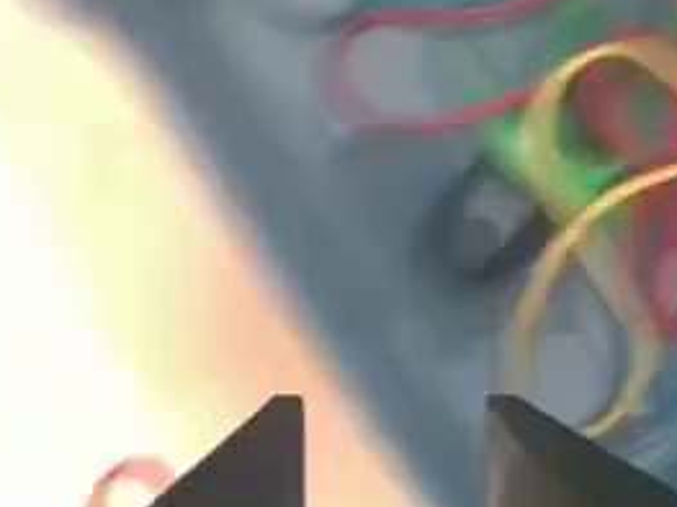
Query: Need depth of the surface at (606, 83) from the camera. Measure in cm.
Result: Looks like 19.2 cm.
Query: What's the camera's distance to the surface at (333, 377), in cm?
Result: Estimated at 21.6 cm.
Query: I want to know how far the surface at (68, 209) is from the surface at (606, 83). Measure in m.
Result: Around 0.135 m, point to point.
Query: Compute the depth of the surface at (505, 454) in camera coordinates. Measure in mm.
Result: That's 91 mm.
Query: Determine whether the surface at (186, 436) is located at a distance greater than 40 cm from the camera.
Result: No
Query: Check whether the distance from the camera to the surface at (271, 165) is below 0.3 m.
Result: Yes
